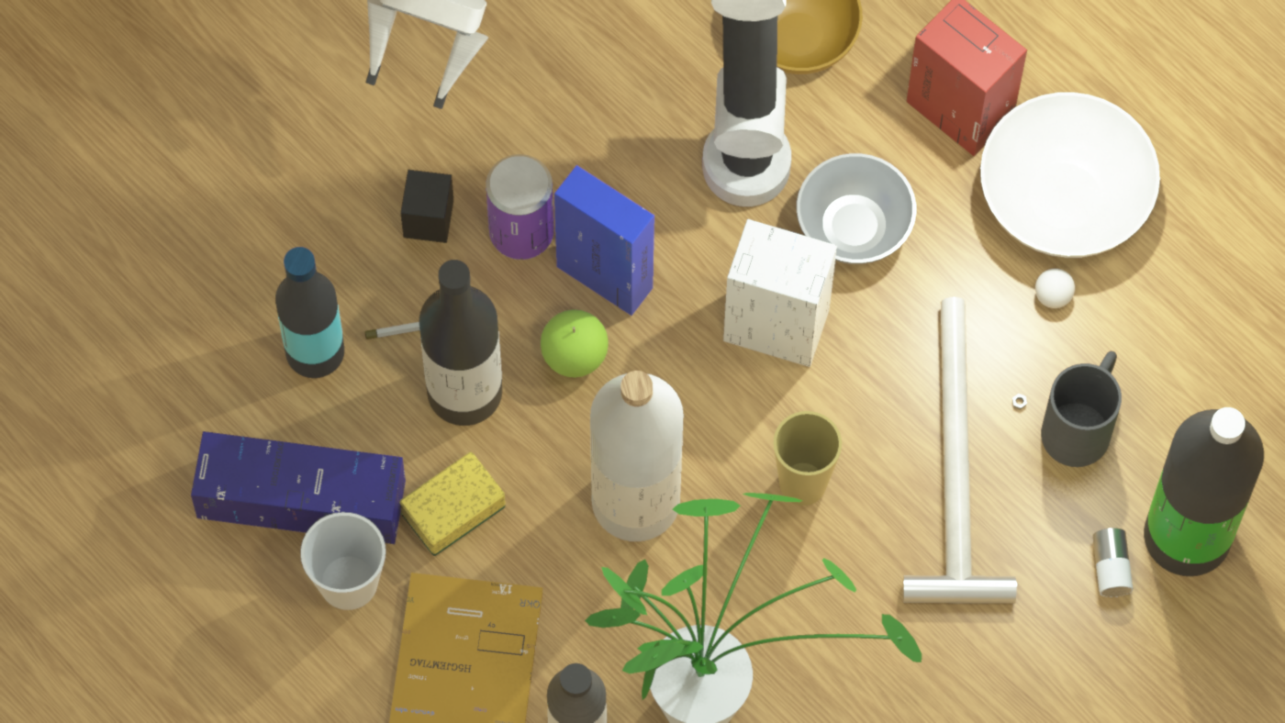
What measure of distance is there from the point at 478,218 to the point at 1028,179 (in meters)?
0.564

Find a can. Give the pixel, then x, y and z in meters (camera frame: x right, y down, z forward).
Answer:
(519, 206), at (-0.121, -0.153, 4.310)

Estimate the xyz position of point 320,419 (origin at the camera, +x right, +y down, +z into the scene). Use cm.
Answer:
(-32.2, 5.8, 435.6)

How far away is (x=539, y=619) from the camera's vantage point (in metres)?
4.278

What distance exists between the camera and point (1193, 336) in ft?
14.415

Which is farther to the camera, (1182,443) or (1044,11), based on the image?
(1044,11)

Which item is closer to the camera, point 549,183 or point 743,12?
point 743,12

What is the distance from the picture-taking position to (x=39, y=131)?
4.472 metres

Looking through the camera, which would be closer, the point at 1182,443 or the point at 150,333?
the point at 1182,443

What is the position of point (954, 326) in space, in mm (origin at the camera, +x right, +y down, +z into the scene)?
(313, -36, 4369)

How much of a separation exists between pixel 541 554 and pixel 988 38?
2.234 ft

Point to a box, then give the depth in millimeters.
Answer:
(604,240), 4268 millimeters

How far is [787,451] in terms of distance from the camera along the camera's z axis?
4296 mm

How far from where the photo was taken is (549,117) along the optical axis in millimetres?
4480

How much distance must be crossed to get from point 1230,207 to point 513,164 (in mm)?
740

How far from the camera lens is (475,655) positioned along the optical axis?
167.40 inches

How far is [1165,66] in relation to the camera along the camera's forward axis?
450.5cm

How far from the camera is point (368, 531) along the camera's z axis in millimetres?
4234

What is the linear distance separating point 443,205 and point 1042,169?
2.023ft
